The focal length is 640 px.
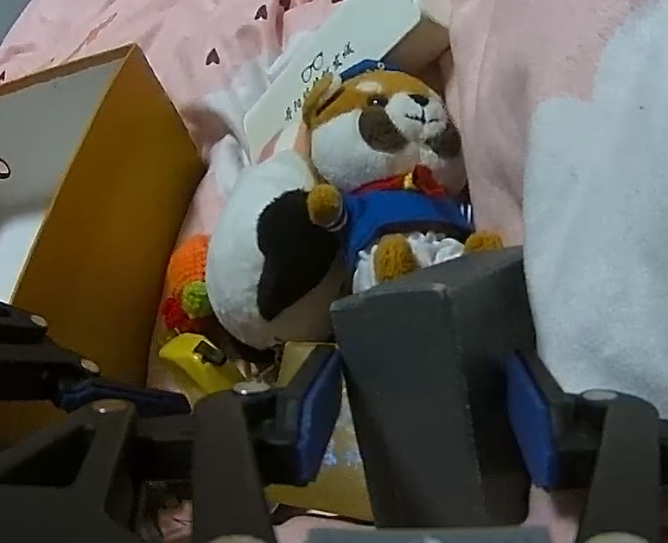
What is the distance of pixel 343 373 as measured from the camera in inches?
5.05

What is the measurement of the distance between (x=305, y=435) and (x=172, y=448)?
0.070 feet

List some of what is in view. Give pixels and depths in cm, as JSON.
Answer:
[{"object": "grey box", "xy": [441, 391], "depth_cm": 11.7}]

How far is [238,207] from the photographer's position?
257 mm

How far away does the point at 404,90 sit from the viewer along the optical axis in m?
0.228

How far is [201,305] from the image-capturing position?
0.291 meters

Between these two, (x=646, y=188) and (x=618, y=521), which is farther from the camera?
(x=646, y=188)

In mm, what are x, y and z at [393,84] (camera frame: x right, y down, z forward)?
(22, -71, 233)

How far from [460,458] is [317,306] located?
0.426 feet

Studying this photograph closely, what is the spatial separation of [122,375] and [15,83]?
0.206 m

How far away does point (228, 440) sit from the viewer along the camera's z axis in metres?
0.084

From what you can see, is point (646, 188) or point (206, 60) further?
point (206, 60)

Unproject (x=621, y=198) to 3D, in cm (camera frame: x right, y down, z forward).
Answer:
(6.0, -1.5, 12.3)

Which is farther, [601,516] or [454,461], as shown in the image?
[454,461]

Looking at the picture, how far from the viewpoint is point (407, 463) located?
123 mm

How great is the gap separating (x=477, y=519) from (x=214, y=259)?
0.174 meters

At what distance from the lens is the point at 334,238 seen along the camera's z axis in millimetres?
229

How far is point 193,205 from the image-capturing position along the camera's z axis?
0.367 meters
